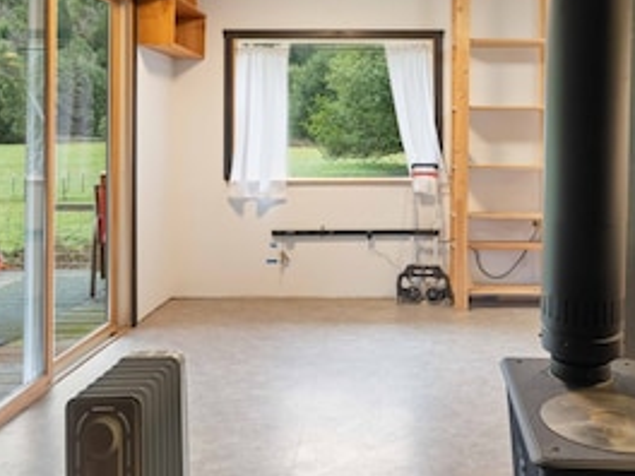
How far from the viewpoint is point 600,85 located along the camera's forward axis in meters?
1.11

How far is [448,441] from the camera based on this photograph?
2632 mm

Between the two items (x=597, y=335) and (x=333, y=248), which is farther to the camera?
(x=333, y=248)

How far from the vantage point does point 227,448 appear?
2670 mm

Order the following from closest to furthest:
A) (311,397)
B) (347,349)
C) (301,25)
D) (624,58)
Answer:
(624,58) < (311,397) < (347,349) < (301,25)

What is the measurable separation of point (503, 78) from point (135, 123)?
2669 mm

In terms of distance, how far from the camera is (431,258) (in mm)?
4841

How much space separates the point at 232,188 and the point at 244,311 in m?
0.93

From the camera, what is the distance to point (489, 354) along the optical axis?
3.61m

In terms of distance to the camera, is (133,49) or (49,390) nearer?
(49,390)

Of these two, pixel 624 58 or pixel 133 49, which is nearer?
pixel 624 58

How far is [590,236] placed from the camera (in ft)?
3.87

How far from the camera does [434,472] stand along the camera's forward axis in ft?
7.90

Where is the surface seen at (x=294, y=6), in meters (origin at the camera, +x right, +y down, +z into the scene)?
(-0.17, -1.79, 4.65)

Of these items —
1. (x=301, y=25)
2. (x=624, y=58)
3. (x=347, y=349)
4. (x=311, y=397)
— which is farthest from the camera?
(x=301, y=25)

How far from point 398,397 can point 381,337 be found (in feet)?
3.00

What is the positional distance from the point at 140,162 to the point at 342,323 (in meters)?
1.71

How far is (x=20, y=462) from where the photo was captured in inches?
104

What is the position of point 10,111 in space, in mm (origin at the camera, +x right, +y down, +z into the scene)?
(-1353, -585, 2903)

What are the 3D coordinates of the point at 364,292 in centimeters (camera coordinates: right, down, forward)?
(38, 37, 493)

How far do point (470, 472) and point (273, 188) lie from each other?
2889 mm

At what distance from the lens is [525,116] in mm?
4644

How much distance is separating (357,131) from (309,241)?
3.03 feet
